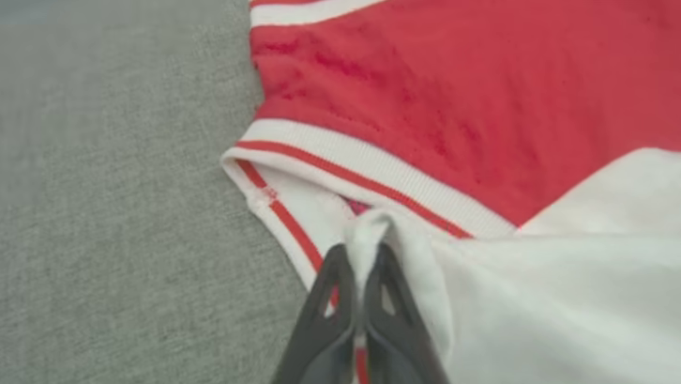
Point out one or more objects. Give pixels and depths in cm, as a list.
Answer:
- garment [491, 93]: 14.8 cm

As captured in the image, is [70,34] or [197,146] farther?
[70,34]

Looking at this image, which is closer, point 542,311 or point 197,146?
point 542,311

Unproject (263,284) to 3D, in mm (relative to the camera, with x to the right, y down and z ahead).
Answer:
(-21, 25, 122)

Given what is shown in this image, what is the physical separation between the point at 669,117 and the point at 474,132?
6.0 cm

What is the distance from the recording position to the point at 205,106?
164 mm

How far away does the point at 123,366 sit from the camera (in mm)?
113

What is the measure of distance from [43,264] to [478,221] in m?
0.127

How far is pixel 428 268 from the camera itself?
0.097m

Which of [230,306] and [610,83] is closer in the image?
[230,306]

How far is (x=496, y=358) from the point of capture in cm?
9.6

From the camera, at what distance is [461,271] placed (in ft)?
0.336

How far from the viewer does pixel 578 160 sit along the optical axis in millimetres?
133

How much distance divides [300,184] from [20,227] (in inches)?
3.54

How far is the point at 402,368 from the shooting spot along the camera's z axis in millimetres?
69

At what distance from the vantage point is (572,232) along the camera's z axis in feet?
0.389

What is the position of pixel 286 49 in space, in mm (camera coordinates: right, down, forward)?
(-19, -50, 166)

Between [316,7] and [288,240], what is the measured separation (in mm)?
94
